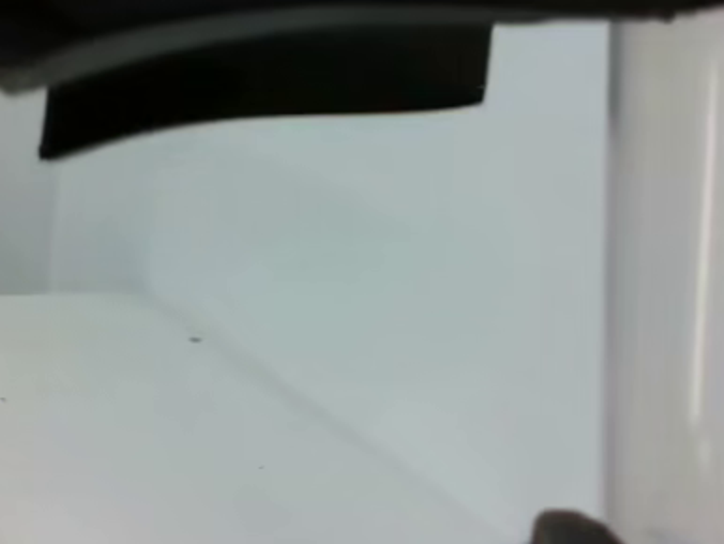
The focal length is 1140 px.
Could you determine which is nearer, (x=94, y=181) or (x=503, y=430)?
(x=503, y=430)

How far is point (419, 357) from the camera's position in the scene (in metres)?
0.831

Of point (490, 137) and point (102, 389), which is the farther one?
point (102, 389)

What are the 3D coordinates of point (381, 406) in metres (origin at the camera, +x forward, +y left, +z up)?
(0.865, -0.015, -0.101)

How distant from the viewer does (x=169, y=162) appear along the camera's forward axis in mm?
1086

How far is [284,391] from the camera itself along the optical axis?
0.951m

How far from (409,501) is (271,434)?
0.125 metres

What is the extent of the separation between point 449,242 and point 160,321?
0.372 metres

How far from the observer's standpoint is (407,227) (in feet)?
2.731

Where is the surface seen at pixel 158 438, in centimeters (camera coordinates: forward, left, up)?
(81.6, 14.7, -12.1)

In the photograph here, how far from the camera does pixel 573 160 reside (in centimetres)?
71.5

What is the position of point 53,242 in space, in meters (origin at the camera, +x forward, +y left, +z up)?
(1.289, 0.354, 0.034)

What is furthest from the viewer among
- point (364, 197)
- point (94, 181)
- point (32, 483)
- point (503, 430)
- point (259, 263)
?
point (94, 181)

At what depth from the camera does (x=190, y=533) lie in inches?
27.19

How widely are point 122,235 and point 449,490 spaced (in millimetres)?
507

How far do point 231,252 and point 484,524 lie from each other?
358mm

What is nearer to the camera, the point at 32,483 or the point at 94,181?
the point at 32,483

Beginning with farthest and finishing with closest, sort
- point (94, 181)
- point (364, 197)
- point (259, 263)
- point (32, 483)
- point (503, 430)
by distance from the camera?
1. point (94, 181)
2. point (259, 263)
3. point (364, 197)
4. point (503, 430)
5. point (32, 483)

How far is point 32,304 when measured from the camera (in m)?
1.044

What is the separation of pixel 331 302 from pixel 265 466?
0.518 feet

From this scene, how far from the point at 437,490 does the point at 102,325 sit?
0.372 metres

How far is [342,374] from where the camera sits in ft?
2.951

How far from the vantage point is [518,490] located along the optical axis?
0.764 metres
